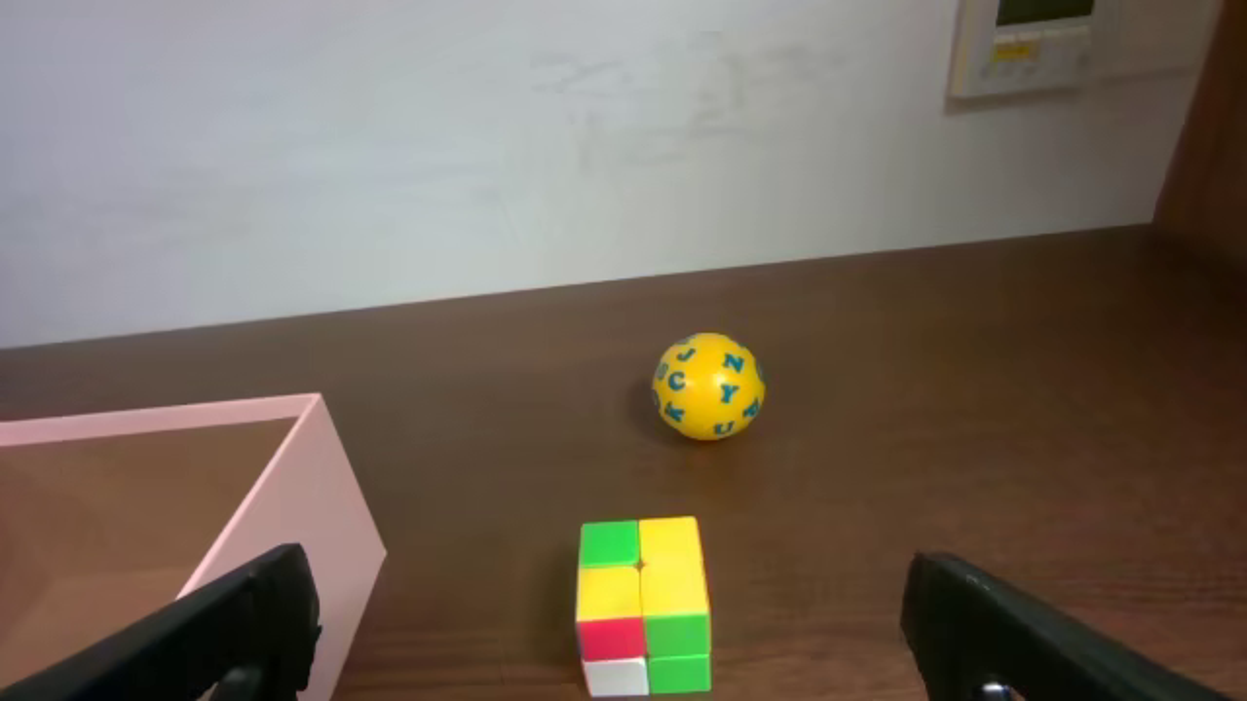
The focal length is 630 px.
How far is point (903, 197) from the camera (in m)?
0.605
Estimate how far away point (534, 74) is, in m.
0.534
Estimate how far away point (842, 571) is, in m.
0.298
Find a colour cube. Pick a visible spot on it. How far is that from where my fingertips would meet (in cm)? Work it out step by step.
Where the fingertips would meet: pixel (616, 580), depth ≈ 9.5 cm
Colour cube: pixel (643, 600), depth ≈ 23.3 cm
Forward = object depth - fingertip depth = 23.3 - 9.5 = 13.8 cm
Right of the fingertips ≈ 1.0 cm
Down from the fingertips ≈ 5.9 cm
Total distance = sqrt(forward^2 + right^2 + down^2) = sqrt(13.8^2 + 1.0^2 + 5.9^2) = 15.0 cm
